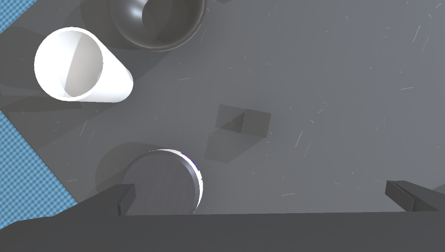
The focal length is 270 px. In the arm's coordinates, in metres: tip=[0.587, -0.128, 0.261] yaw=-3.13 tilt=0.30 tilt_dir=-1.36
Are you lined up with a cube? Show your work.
Cube: at (256, 123)
Where the gripper would land: (245, 156)
Offset right in the picture ≈ 0.011 m
Offset up in the picture ≈ 0.036 m
Picture right, in the arm's axes = (cos(yaw), sin(yaw)) = (cos(-3.13), sin(-3.13)) = (-1.000, -0.012)
Picture up, in the arm's axes = (-sin(yaw), cos(yaw)) = (0.012, -1.000)
Move = offset right · picture right + offset up · picture up = 0.011 · (-1.000, -0.012) + 0.036 · (0.012, -1.000) = (-0.011, -0.036) m
Goal = tip + move = (0.587, -0.128) + (-0.011, -0.036) = (0.576, -0.164) m
Length of the move = √((-0.011)² + (-0.036)²) = 0.038 m
Lined up (within 0.02 m)? 0.038 ≥ 0.02, so no
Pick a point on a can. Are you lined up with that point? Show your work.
Can: at (163, 183)
Where the gripper would land: (245, 156)
Offset right in the picture ≈ -0.084 m
Offset up in the picture ≈ -0.025 m
Picture right, in the arm's axes = (cos(yaw), sin(yaw)) = (cos(-3.13), sin(-3.13)) = (-1.000, -0.012)
Picture up, in the arm's axes = (-sin(yaw), cos(yaw)) = (0.012, -1.000)
Move = offset right · picture right + offset up · picture up = -0.084 · (-1.000, -0.012) + (-0.025) · (0.012, -1.000) = (0.084, 0.026) m
Goal = tip + move = (0.587, -0.128) + (0.084, 0.026) = (0.671, -0.102) m
Length of the move = √(0.084² + 0.026²) = 0.088 m
Lined up (within 0.02 m)? 0.088 ≥ 0.02, so no
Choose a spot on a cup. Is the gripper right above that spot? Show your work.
Cup: at (80, 68)
Where the gripper would land: (245, 156)
Offset right in the picture ≈ -0.175 m
Offset up in the picture ≈ 0.097 m
Picture right, in the arm's axes = (cos(yaw), sin(yaw)) = (cos(-3.13), sin(-3.13)) = (-1.000, -0.012)
Picture up, in the arm's axes = (-sin(yaw), cos(yaw)) = (0.012, -1.000)
Move = offset right · picture right + offset up · picture up = -0.175 · (-1.000, -0.012) + 0.097 · (0.012, -1.000) = (0.176, -0.095) m
Goal = tip + move = (0.587, -0.128) + (0.176, -0.095) = (0.763, -0.223) m
Length of the move = √(0.176² + (-0.095)²) = 0.200 m
Lined up (within 0.02 m)? 0.200 ≥ 0.02, so no
